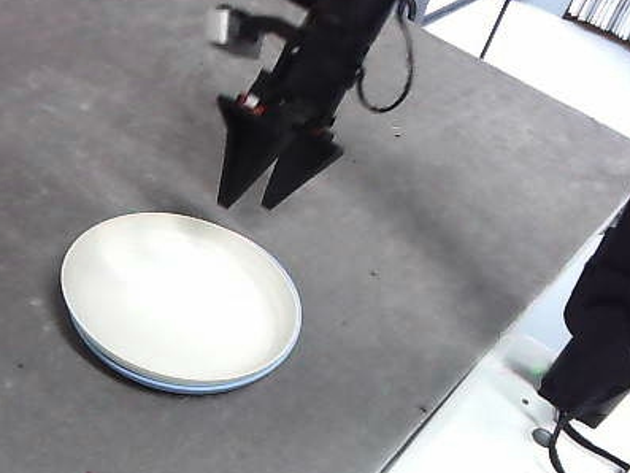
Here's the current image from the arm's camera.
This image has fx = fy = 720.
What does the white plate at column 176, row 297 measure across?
199 millimeters
